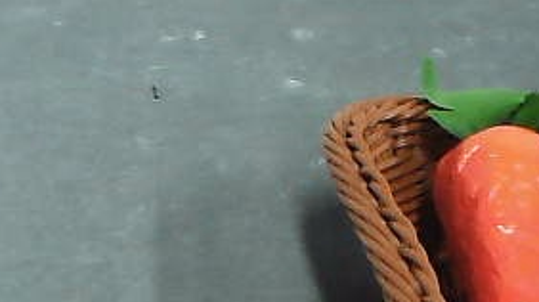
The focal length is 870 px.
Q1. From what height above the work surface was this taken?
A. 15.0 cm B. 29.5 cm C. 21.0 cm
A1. C

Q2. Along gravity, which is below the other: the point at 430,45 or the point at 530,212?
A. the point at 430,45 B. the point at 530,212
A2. A

